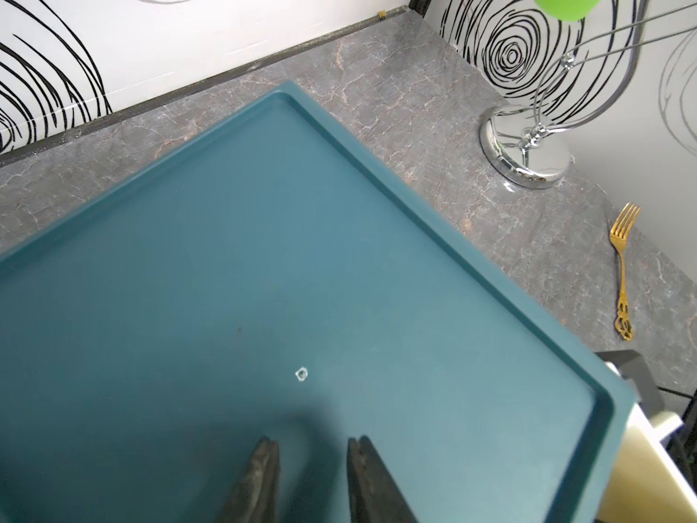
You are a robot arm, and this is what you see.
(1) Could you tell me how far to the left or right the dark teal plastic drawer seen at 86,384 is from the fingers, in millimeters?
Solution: 74 mm to the left
